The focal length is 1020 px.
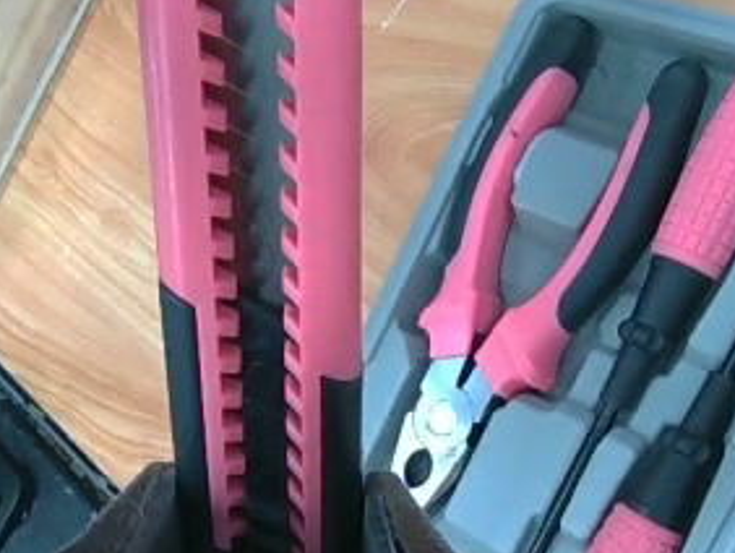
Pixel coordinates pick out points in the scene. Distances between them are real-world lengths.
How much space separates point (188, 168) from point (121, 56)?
35.6 cm

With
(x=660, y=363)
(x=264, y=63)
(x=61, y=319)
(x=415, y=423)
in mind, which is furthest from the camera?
(x=61, y=319)

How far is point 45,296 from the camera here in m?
0.44

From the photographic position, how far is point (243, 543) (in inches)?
5.23

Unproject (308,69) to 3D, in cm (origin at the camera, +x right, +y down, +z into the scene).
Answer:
(-0.6, -2.1, 10.5)

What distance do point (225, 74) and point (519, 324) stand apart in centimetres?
19.5

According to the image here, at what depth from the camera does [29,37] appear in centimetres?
44.9

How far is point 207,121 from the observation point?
4.22 inches

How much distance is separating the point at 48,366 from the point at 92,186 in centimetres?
8.0

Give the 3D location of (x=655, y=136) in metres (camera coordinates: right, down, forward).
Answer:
(0.078, -0.038, 0.285)

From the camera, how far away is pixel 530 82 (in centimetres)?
31.0

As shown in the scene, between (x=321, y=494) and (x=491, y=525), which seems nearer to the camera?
(x=321, y=494)

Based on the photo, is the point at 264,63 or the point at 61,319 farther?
the point at 61,319

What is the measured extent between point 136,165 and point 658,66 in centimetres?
21.6

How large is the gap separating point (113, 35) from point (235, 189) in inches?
14.26

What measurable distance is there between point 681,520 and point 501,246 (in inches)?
3.88

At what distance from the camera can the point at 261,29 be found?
0.10 metres

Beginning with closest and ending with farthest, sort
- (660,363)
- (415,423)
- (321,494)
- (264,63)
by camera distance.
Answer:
1. (264,63)
2. (321,494)
3. (660,363)
4. (415,423)

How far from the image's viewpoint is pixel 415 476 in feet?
0.99

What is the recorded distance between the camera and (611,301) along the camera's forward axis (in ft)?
0.96

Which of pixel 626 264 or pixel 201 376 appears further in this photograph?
pixel 626 264

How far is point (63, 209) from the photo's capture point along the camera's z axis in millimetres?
442

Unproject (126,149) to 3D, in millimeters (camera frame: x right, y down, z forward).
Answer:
(-102, -53, 430)
